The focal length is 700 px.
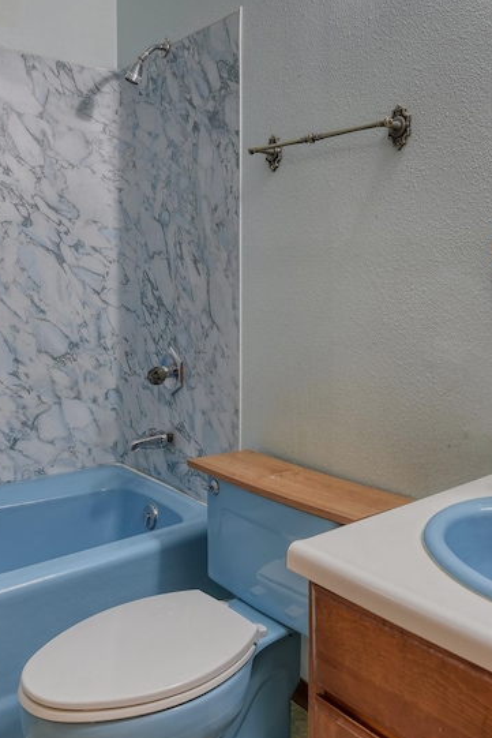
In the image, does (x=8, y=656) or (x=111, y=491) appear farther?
(x=111, y=491)

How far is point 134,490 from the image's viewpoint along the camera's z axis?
2.64 m

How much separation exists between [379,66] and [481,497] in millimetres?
982

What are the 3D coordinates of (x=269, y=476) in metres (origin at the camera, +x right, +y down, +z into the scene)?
(0.06, 0.26, 1.80)

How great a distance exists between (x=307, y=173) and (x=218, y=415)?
841 mm

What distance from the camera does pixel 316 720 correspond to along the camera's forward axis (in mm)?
1094

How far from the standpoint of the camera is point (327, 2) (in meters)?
1.65

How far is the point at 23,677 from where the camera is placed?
1486 millimetres

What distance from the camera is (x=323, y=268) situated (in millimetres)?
1768

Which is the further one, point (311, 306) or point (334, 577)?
point (311, 306)

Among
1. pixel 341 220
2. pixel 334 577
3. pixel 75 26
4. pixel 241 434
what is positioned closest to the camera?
pixel 334 577

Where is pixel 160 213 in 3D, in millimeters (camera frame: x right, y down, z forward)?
(-308, -564, 2494)

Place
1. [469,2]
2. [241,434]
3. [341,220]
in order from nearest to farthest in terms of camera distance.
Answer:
1. [469,2]
2. [341,220]
3. [241,434]

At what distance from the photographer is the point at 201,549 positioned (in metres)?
2.24

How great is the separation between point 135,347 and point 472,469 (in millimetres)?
1595

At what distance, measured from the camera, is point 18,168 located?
252cm

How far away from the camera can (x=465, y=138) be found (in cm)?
136

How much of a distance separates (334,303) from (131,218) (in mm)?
1217

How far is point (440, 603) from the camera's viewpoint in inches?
33.6

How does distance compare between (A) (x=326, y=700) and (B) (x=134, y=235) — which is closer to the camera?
(A) (x=326, y=700)

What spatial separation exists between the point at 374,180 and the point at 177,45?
1.09m

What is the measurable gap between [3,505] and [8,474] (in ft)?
0.59

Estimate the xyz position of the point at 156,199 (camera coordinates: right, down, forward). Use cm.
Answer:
(-33, -62, 252)
